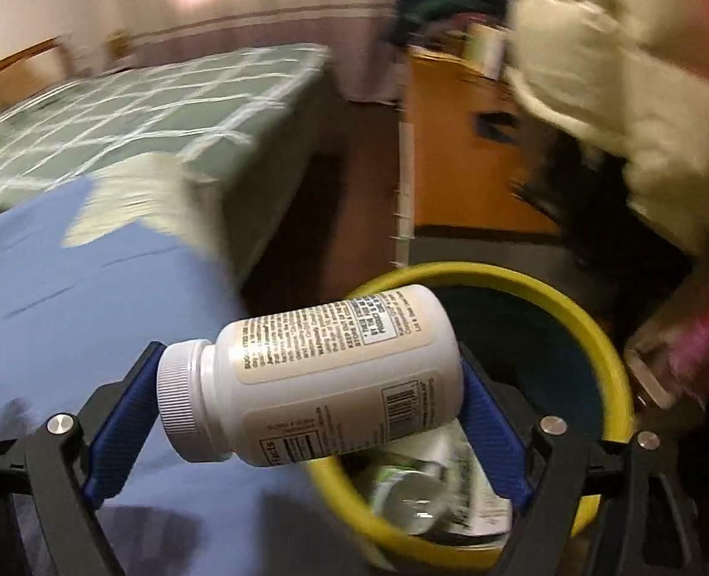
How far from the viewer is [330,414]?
89mm

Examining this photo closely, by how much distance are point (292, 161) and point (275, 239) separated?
1.403 feet

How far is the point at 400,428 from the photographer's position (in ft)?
0.309

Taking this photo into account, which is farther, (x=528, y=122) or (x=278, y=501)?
(x=528, y=122)

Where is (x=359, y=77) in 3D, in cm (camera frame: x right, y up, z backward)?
(7.0, 153.7, -246.6)

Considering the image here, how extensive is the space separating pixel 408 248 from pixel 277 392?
522 mm

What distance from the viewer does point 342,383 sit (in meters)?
0.090

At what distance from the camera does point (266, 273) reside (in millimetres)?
1466

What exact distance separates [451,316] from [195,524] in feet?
0.862

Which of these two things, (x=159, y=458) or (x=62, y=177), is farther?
(x=62, y=177)

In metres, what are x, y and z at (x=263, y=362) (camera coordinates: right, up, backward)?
(-0.022, -0.019, -0.090)

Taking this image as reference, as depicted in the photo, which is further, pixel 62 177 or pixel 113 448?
pixel 62 177

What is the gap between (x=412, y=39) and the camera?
1.757 m

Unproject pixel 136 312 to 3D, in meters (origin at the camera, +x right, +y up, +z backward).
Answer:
(-0.138, -0.019, -0.212)

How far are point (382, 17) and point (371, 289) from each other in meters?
2.651

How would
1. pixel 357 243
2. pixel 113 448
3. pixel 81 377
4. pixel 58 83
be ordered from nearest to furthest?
1. pixel 113 448
2. pixel 81 377
3. pixel 357 243
4. pixel 58 83

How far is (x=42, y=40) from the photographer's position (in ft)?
5.288

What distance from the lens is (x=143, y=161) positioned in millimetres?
325

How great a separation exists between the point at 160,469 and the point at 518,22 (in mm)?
458

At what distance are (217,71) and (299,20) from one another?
124.5cm

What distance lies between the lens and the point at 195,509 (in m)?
0.134

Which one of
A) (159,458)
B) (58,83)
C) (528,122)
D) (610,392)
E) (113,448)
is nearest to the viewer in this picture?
(113,448)

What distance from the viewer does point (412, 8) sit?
1.725 metres
